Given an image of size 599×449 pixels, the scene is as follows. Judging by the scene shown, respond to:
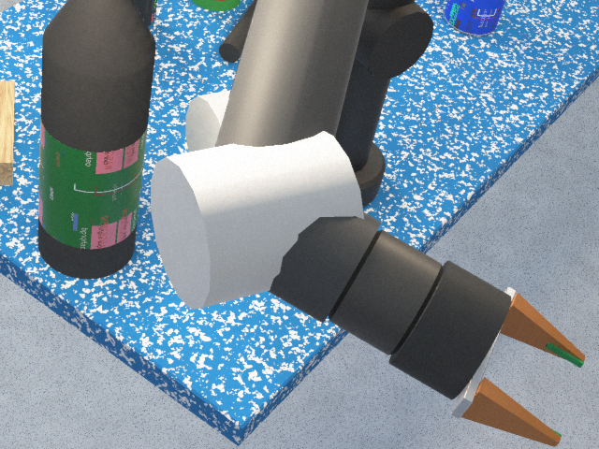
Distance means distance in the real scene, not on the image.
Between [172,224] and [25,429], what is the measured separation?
121.2 cm

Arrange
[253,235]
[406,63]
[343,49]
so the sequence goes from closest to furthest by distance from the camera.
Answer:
[253,235], [343,49], [406,63]

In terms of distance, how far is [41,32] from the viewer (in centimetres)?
130.9

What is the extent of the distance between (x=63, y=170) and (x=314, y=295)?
346 millimetres

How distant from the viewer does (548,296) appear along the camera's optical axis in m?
2.250

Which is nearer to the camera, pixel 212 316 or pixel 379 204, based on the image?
pixel 212 316

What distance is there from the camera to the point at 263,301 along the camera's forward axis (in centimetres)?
109.3

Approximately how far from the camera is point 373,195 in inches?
47.22

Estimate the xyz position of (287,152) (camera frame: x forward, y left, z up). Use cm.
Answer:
(72.9, 0.7, 4.4)

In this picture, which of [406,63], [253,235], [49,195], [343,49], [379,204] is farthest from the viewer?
[379,204]

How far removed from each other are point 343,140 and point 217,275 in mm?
471

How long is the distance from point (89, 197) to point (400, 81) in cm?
47.7

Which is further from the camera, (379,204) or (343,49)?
(379,204)

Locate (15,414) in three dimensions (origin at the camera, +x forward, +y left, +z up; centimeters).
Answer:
(187.1, 44.3, -29.7)

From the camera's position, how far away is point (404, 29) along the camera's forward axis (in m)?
1.049

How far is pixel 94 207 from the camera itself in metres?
1.012

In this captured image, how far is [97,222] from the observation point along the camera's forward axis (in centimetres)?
102.6

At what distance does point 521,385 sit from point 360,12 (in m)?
1.391

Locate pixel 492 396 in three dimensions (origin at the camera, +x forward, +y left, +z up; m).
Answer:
(0.706, -0.114, -0.101)

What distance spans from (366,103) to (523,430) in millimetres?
472

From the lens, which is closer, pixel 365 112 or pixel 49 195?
pixel 49 195

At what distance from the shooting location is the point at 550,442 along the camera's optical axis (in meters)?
0.715

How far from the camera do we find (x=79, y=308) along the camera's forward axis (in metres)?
1.052
